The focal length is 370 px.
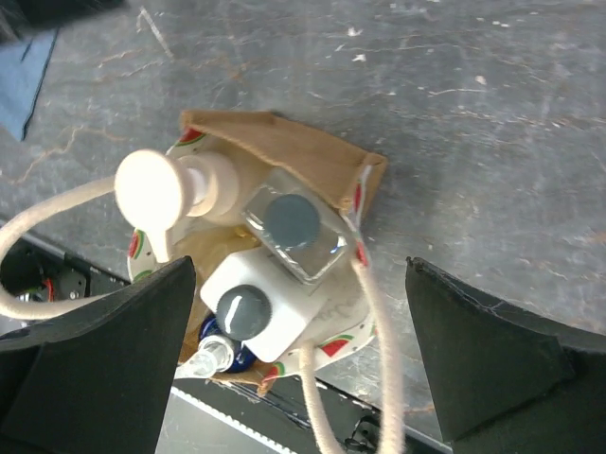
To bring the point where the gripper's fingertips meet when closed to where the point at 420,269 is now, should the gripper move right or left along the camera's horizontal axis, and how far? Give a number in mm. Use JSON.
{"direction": "right", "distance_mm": 44}

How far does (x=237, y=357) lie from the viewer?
289mm

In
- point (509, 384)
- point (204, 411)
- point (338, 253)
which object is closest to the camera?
point (509, 384)

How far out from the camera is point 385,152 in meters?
0.364

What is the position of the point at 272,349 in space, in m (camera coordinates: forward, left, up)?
(0.253, 0.021, -0.083)

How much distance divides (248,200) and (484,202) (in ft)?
0.760

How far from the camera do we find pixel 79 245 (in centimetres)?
51.3

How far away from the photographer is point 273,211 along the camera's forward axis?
22.0 cm

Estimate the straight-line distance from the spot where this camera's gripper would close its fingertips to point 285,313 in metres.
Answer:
0.110

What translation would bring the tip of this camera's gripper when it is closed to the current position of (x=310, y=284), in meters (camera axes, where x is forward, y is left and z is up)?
(0.092, -0.007, -0.020)

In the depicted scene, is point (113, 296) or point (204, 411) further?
point (204, 411)

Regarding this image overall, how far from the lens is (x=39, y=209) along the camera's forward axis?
0.657 feet

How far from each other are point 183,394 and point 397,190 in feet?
1.319

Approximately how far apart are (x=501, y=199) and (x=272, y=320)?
0.795ft

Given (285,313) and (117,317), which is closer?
(117,317)

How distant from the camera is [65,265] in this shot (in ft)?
1.705

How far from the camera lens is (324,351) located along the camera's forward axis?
0.952 feet

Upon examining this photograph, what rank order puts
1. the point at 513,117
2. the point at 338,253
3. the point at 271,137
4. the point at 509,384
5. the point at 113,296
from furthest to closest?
1. the point at 513,117
2. the point at 271,137
3. the point at 338,253
4. the point at 113,296
5. the point at 509,384

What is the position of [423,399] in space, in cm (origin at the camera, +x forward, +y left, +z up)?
(41.0, -13.5, -19.2)

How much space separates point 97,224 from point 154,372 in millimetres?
453

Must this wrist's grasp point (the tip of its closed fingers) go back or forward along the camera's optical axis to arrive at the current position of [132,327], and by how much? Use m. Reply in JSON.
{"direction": "back", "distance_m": 0.055}

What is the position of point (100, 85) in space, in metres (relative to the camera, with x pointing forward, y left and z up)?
(0.445, 0.245, 0.173)

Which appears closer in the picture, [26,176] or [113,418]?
[113,418]

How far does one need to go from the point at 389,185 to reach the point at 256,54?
193 millimetres

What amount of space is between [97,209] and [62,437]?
480 mm

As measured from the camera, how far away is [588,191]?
0.320 m

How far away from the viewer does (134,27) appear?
414 millimetres
